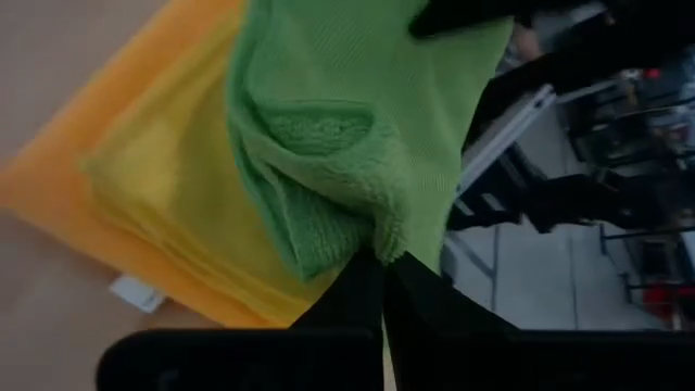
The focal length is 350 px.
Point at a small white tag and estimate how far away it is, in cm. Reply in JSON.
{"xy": [141, 294], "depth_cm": 15.0}
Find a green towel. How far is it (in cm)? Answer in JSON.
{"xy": [319, 68], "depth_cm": 13.0}
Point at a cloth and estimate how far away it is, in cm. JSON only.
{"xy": [160, 168], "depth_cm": 12.9}
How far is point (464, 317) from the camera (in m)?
0.061
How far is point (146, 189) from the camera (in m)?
0.124
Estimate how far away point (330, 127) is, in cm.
10.1
